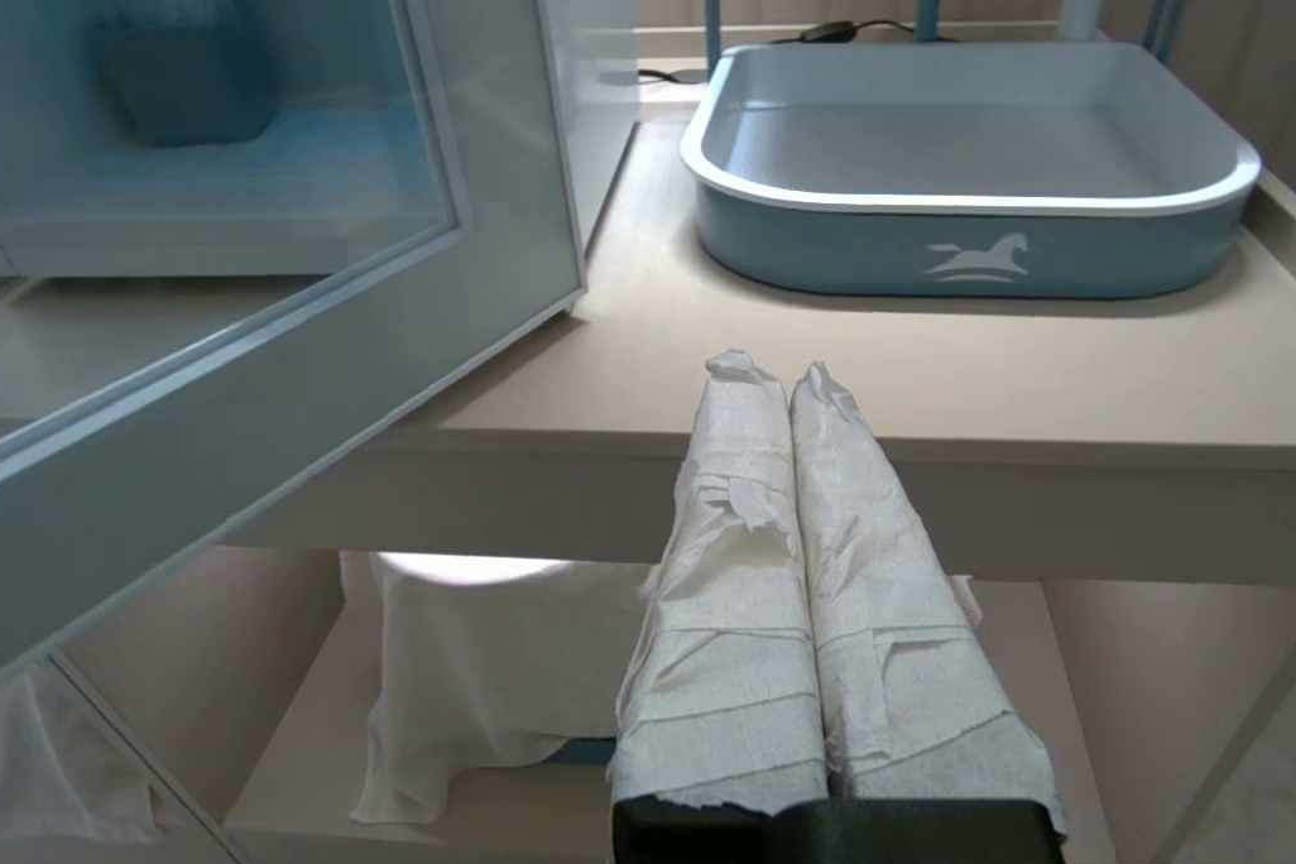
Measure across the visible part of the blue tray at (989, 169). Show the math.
True size: about 33.4 cm
Opposite edges: (687, 169), (1261, 169)
Size in pixels = 1261 - 687 = 574 px
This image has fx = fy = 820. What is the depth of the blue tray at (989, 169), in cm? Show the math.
Depth = focal length * true size / size in pixels = 820 * 33.4 / 574 = 47.7 cm
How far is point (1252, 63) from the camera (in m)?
0.891
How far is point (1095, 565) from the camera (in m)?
0.443
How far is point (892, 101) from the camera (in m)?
0.725
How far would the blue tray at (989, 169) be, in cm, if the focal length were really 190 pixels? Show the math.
Depth = focal length * true size / size in pixels = 190 * 33.4 / 574 = 11.1 cm
